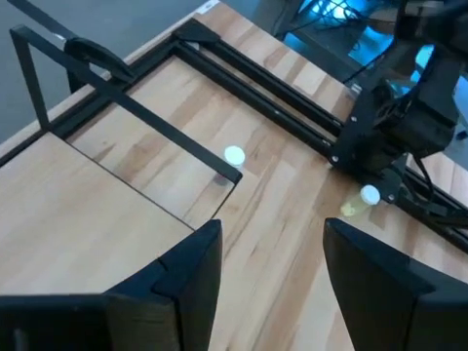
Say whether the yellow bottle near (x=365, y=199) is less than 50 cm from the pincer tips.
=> Yes
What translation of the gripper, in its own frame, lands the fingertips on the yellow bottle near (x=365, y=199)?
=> Right 15.1 cm / down 11.5 cm / forward 29.2 cm
